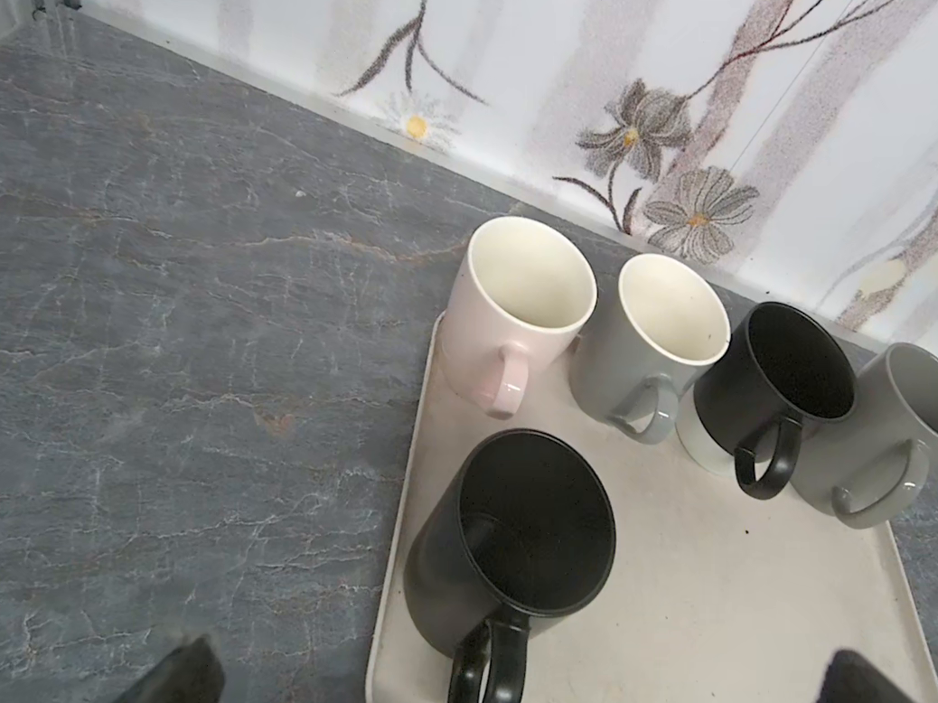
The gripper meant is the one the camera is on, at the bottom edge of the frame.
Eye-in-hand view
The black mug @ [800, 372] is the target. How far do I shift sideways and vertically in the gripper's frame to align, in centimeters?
20.3 centimeters right; 12.8 centimeters down.

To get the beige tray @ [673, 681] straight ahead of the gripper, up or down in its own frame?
Down.

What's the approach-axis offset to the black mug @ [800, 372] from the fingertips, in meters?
0.304 meters.

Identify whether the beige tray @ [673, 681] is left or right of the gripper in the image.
Right.

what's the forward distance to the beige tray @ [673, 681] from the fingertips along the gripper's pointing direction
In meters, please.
0.161 meters.

